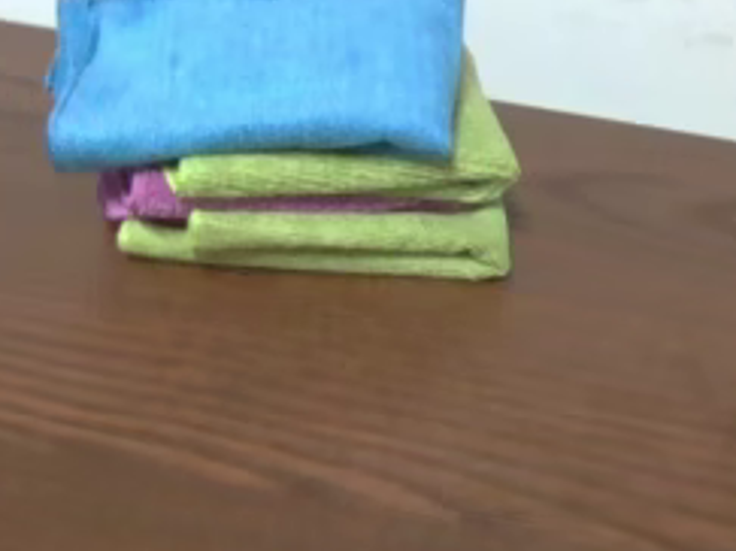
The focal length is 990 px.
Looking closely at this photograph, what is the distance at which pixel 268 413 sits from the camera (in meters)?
0.37

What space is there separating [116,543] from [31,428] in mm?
66

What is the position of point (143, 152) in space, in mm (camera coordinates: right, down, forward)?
(-85, -47, 415)

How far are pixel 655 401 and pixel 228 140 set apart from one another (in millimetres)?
199

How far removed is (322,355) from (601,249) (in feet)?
0.52

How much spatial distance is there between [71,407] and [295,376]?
0.08 metres

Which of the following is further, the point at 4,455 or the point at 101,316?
the point at 101,316

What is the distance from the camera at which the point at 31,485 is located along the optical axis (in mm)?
337

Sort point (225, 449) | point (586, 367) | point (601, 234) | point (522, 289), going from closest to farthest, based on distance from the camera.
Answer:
point (225, 449), point (586, 367), point (522, 289), point (601, 234)

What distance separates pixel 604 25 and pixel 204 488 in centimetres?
40.4

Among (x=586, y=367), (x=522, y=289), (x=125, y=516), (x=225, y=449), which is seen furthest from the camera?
(x=522, y=289)

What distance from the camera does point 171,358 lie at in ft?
1.30

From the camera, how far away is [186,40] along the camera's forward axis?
44.7 cm

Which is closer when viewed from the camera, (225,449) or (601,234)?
(225,449)

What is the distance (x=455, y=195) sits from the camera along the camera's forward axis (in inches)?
17.09

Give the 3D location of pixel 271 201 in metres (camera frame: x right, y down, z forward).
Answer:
(-0.038, -0.030, 0.427)

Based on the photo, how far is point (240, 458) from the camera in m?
0.35

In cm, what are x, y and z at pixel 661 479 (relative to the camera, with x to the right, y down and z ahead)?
(10.5, 7.3, 33.8)

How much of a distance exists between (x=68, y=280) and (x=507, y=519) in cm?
22.0

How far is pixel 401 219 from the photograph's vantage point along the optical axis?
0.44 metres

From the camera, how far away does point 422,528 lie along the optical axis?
321mm

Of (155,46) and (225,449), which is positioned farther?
(155,46)

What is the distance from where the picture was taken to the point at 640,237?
485mm
